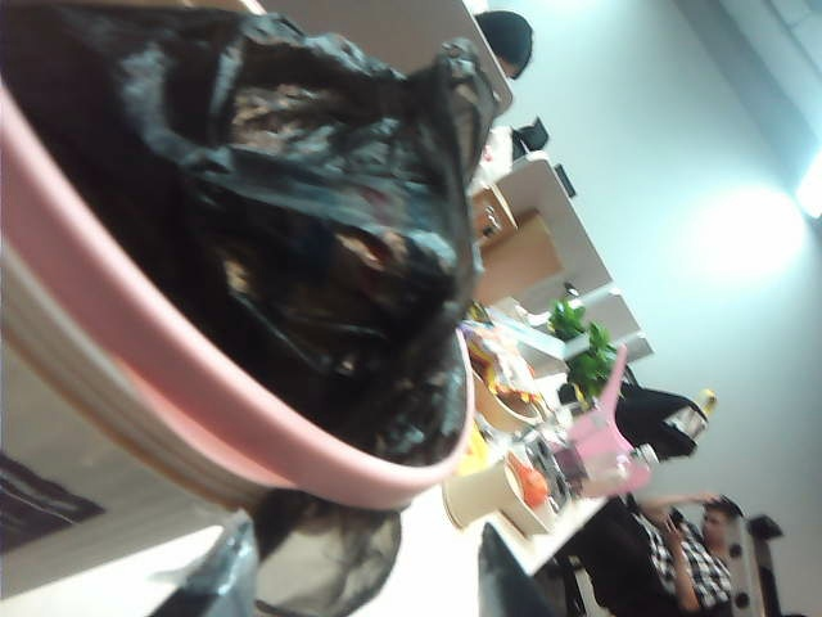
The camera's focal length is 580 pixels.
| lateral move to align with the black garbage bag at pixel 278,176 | 3.1 cm to the left |
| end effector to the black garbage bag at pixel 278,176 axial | 9.1 cm |
